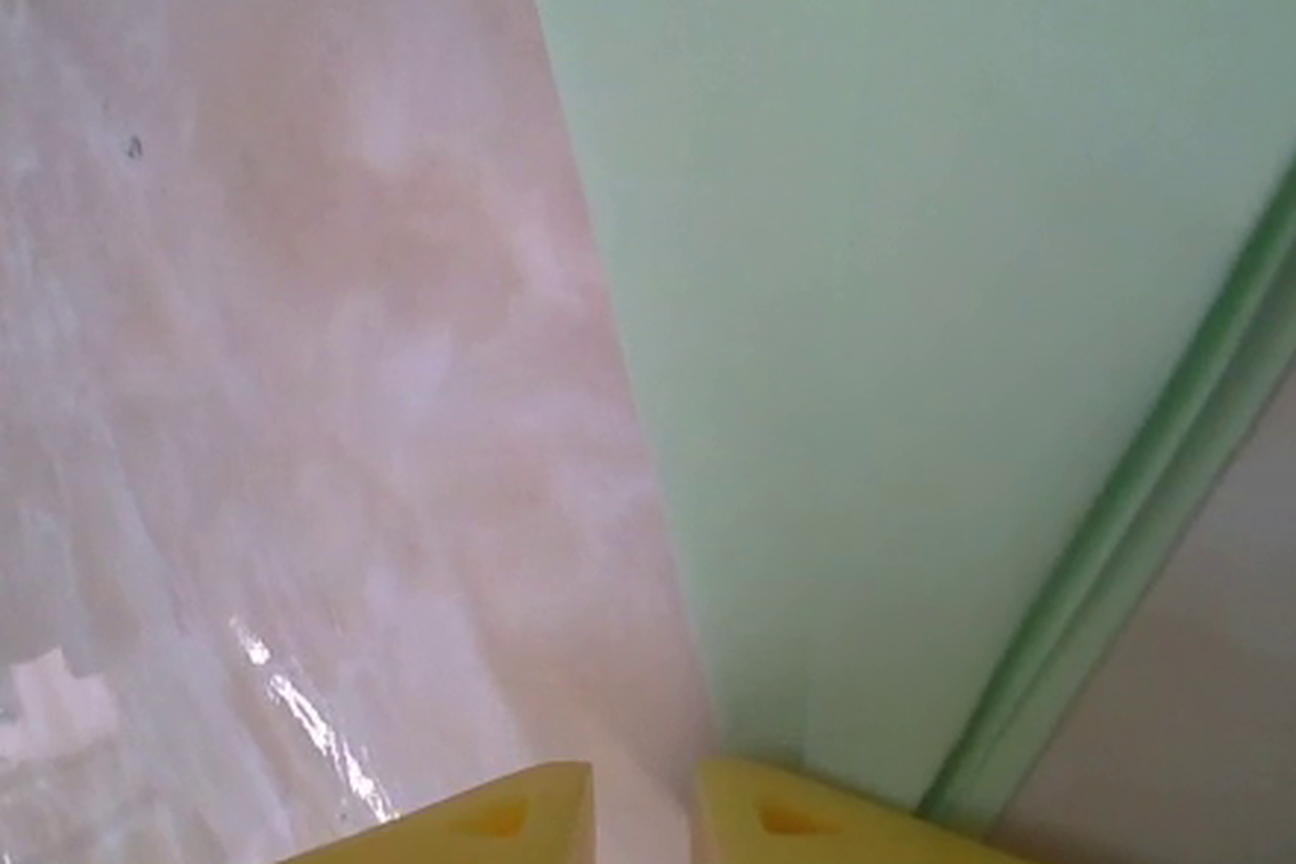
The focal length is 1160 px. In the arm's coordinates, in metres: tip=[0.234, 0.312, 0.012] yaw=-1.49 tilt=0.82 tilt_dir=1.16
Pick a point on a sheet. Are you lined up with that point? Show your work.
Sheet: pixel (965, 104)
Going straight down, the gripper lands at: (699, 791)
Offset right in the image: about 0.024 m
Offset up in the image: about 0.054 m
Image right, in the arm's axes = (cos(yaw), sin(yaw)) = (cos(-1.49), sin(-1.49)) = (0.081, -0.997)
Image up, in the arm's axes = (-sin(yaw), cos(yaw)) = (0.997, 0.081)
Move = offset right * image right + offset up * image up = 0.024 * (0.081, -0.997) + 0.054 * (0.997, 0.081) = (0.056, -0.020) m
Goal = tip + move = (0.234, 0.312) + (0.056, -0.020) = (0.290, 0.292) m
Distance to move = sqrt(0.056^2 + (-0.020)^2) = 0.059 m
Lined up (within 0.02 m)? 0.059 >= 0.02, so no
